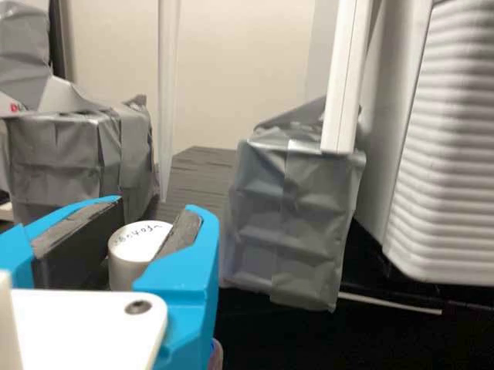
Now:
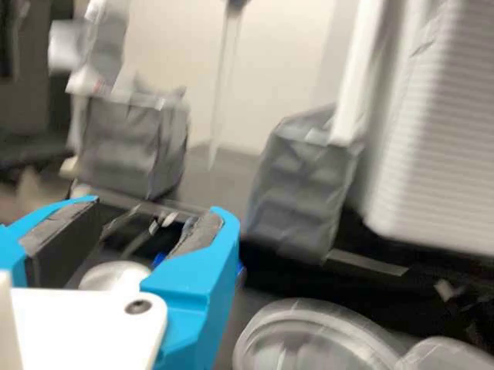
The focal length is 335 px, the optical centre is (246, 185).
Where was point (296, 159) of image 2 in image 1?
[278, 176]
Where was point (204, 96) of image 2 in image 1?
[187, 96]
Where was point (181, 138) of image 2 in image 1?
[140, 156]
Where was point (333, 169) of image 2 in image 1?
[331, 188]
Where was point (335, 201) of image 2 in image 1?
[338, 231]
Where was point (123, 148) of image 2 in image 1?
[58, 182]
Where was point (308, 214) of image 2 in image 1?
[303, 251]
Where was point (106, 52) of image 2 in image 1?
[22, 61]
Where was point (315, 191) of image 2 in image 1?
[309, 220]
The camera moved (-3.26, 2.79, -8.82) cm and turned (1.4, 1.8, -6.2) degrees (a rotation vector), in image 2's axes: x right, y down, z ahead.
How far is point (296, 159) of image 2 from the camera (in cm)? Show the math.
Match in image 1: (278, 176)
Lens distortion: small
Without the rotation = (278, 176) rotated by (-1.4, -1.8, 6.2) degrees = (268, 187)
Shift in x = 268 - 296 = -28 px
Pixels from centre = 268 - 246 = 22 px
Depth = (focal length * move right - pixels from centre * move ahead) / shift = (335 * (-3.26) - 22 * (-8.82)) / (-28) = (-1092.1 - (-194.04)) / (-28) = -898.06 / (-28) = 32.1 cm
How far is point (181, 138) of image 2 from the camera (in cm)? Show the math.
Match in image 1: (140, 156)
Lens distortion: small
Without the rotation = (140, 156) rotated by (-1.4, -1.8, 6.2) degrees = (132, 152)
Shift in x = 132 - 181 = -49 px
Pixels from centre = 132 - 246 = -114 px
Depth = (focal length * move right - pixels from centre * move ahead) / shift = (335 * (-3.26) - (-114) * (-8.82)) / (-49) = (-1092.1 - 1005.48) / (-49) = -2097.58 / (-49) = 42.8 cm
